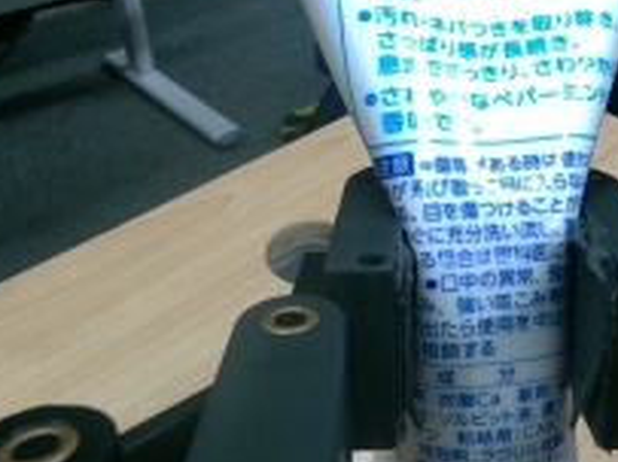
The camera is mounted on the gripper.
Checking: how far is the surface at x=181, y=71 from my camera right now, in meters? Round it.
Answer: 1.84 meters from the camera.
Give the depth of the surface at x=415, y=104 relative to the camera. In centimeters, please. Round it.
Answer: Roughly 9 centimeters.
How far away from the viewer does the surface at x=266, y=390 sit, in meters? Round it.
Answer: Its depth is about 0.07 meters.
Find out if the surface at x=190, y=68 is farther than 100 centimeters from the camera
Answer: Yes.
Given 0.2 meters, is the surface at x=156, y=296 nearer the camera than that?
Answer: No.
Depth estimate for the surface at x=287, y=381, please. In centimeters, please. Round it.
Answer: Its depth is about 7 centimeters.
